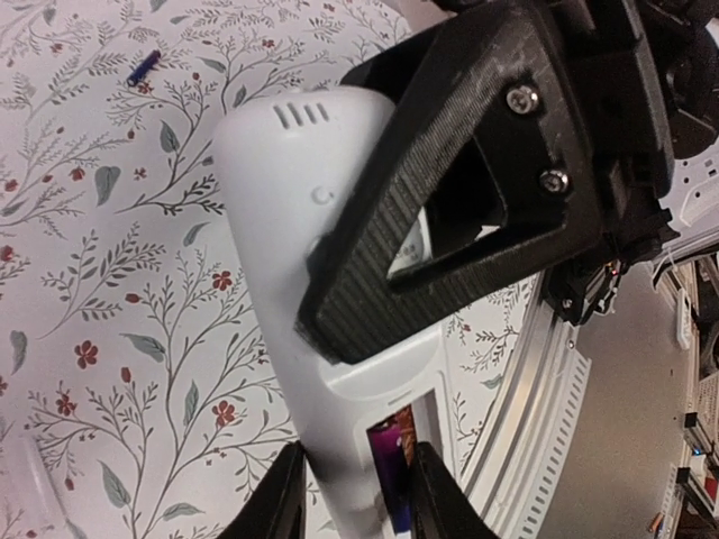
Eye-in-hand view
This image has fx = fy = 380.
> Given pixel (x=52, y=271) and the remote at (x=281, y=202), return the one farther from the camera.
My answer is pixel (x=52, y=271).
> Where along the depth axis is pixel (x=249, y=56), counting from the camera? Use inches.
About 12.8 in from the camera.
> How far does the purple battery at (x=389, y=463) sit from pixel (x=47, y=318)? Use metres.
~0.228 m
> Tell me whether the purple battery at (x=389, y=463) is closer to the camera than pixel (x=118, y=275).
Yes.
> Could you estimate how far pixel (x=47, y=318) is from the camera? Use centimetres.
The depth is 18.8 cm.
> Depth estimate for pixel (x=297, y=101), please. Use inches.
2.7 in or so.
